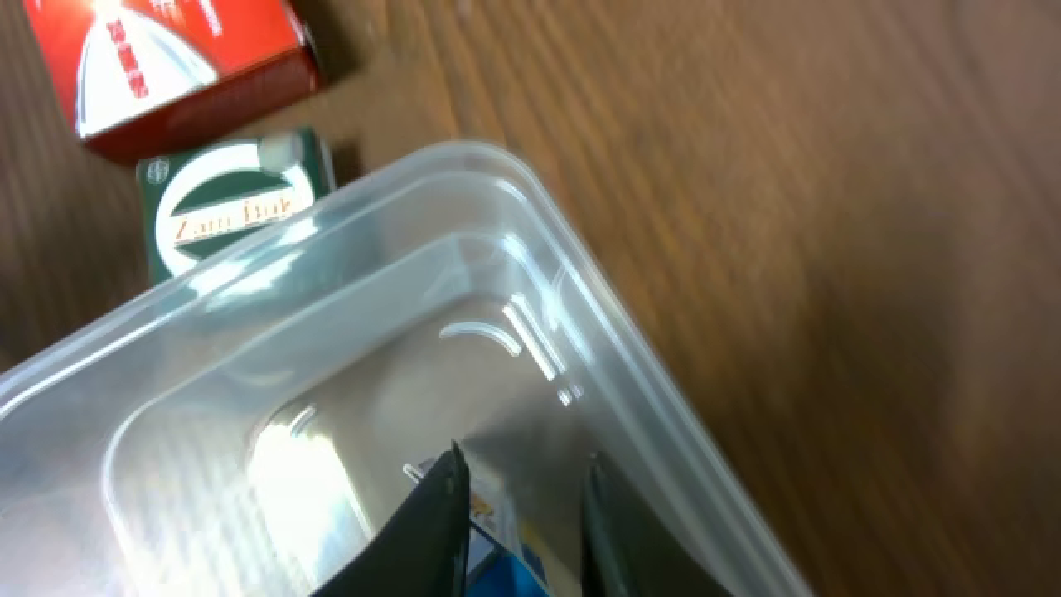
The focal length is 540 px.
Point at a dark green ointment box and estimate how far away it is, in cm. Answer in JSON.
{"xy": [222, 189], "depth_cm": 18.7}
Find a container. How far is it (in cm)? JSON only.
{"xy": [403, 324], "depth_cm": 20.7}
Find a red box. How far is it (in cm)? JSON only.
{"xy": [171, 68], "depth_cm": 19.3}
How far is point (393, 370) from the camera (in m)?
0.203
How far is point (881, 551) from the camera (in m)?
0.194
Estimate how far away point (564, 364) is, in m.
0.205
